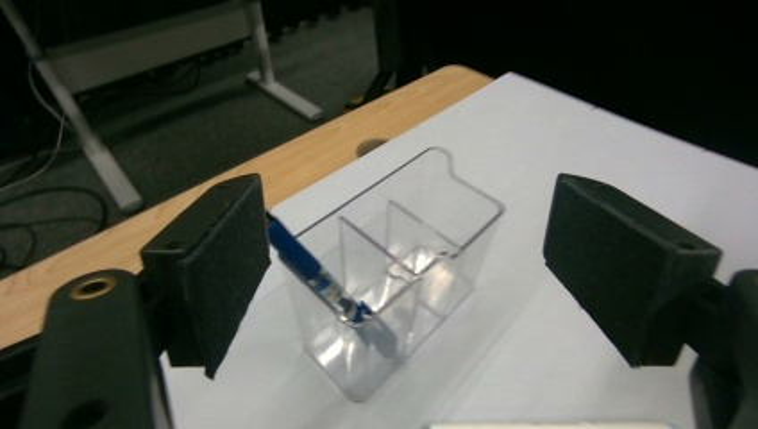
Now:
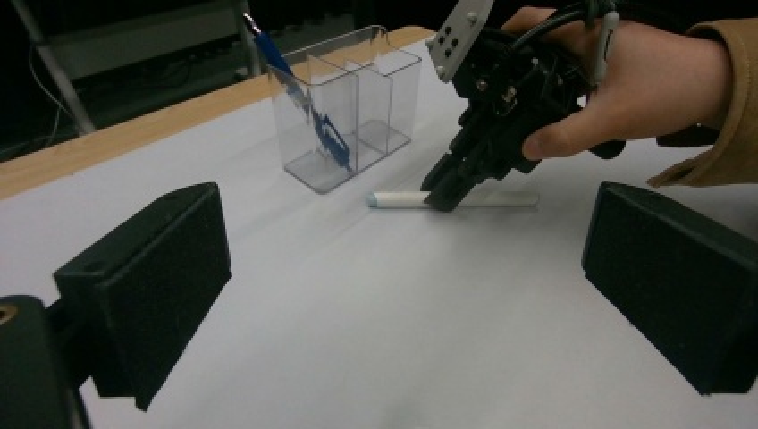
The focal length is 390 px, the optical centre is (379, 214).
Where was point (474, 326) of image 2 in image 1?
out of view
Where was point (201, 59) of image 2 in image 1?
[211, 61]
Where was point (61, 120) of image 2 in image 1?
[64, 136]
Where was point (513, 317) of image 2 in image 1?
out of view
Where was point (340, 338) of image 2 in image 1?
out of view
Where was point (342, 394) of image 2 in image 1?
out of view
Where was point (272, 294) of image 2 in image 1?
out of view
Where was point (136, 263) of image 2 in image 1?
on the gripper
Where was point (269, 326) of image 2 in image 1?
out of view
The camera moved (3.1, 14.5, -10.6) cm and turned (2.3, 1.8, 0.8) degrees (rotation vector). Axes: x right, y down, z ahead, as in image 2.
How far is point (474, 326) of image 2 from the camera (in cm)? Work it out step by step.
In image 1: out of view, so can't triangulate
Depth: about 25.1 cm
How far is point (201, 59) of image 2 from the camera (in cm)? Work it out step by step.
In image 1: (211, 61)
Lens distortion: small
With the camera's turn undone = (211, 61) rotated by (-2.3, -1.8, -0.8) degrees = (197, 79)
Parallax in y = 79 - 59 = 20 px
Pixels from centre = 79 - 214 = -135 px
Depth = (focal length * move down - pixels from centre * move ahead) / parallax = (390 * 14.5 - (-135) * (-10.6)) / 20 = (5655 - 1431) / 20 = 4224 / 20 = 211.2 cm
